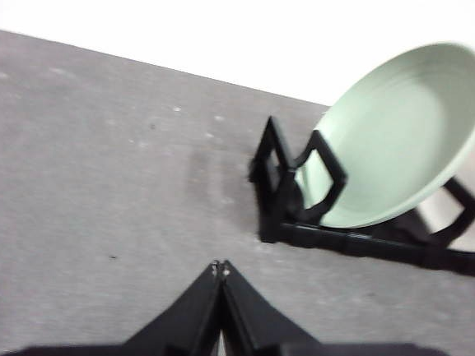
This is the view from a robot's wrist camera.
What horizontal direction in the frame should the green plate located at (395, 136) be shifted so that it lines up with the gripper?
left
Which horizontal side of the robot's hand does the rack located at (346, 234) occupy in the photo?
right
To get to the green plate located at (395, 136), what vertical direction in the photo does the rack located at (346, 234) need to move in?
up
